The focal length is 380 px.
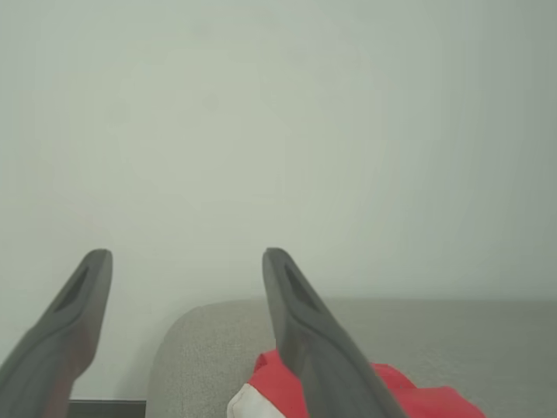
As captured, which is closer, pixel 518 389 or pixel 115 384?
pixel 518 389

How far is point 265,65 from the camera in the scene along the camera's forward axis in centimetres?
48.6

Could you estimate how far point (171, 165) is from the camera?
503 millimetres

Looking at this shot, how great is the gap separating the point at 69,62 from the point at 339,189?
1.265ft

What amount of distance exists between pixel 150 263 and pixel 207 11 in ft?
1.116

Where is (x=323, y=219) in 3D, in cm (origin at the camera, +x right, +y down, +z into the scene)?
(6.3, 1.6, 57.2)

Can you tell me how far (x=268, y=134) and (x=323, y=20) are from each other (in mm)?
140

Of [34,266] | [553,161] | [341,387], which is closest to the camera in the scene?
[341,387]

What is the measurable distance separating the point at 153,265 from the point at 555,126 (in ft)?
1.917

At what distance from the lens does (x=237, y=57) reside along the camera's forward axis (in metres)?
0.476

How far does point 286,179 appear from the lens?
1.777 feet

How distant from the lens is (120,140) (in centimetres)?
47.8

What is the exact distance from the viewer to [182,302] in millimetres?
582

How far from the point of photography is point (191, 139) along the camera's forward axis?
497 mm

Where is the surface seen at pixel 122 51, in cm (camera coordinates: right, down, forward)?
(-18.5, -18.9, 44.6)

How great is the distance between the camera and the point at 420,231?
60.6 cm

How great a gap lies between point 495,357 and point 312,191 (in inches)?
11.32

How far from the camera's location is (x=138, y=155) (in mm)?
489

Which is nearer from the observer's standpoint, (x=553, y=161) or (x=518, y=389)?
(x=518, y=389)

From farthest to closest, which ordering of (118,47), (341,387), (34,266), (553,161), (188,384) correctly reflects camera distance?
(553,161), (34,266), (118,47), (188,384), (341,387)

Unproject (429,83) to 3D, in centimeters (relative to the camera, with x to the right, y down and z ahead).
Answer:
(18.4, -15.4, 53.2)

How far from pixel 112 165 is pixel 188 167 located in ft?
0.336

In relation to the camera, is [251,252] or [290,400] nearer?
[290,400]
